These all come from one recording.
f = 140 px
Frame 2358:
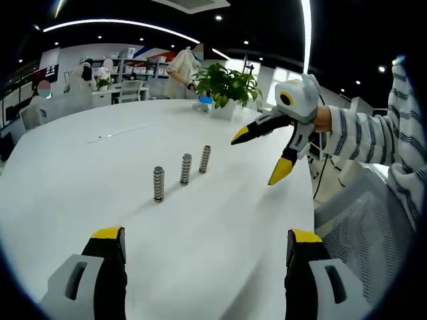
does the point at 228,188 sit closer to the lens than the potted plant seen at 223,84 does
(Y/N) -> Y
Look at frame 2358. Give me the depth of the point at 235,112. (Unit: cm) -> around 112.9cm
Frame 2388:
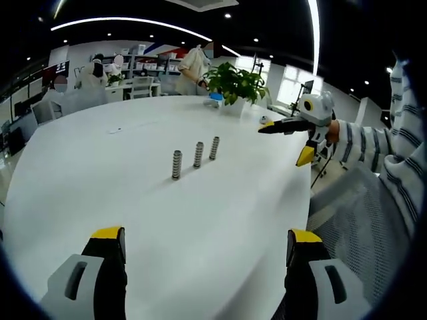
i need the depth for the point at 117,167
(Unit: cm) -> around 25.5cm
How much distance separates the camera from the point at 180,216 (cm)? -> around 19.8cm
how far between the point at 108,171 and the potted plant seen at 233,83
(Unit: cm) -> around 74.1cm
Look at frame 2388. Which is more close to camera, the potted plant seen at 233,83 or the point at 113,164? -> the point at 113,164
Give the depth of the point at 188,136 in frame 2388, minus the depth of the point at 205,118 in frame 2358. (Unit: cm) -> -28.8cm
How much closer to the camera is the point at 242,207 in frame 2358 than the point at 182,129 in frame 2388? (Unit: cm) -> 25.3cm
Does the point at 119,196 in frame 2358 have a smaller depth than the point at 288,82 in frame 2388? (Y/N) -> Y
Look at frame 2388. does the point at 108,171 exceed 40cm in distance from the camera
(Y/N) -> N
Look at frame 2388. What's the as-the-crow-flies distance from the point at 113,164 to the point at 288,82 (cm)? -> around 603.7cm
